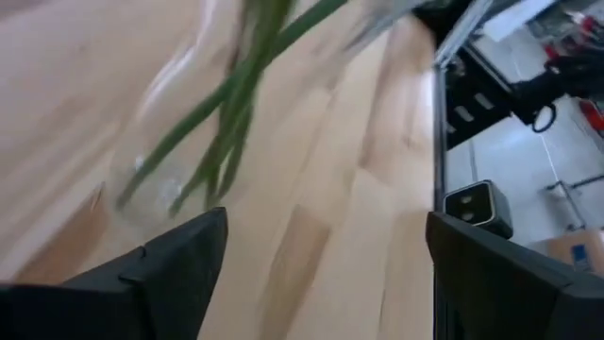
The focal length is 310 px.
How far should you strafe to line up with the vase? Left: 8.1 cm.
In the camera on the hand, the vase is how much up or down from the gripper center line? Up: 5.4 cm.
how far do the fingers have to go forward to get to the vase 12.6 cm.
